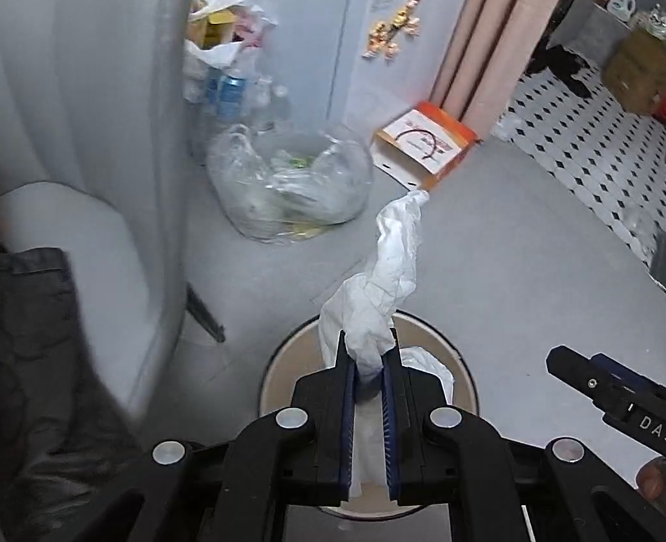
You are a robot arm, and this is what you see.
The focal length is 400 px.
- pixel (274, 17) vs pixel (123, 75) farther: pixel (274, 17)
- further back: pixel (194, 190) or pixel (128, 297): pixel (194, 190)
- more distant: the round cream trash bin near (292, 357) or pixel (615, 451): pixel (615, 451)
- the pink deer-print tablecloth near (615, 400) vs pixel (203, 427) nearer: no pink deer-print tablecloth visible
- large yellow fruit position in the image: not in view
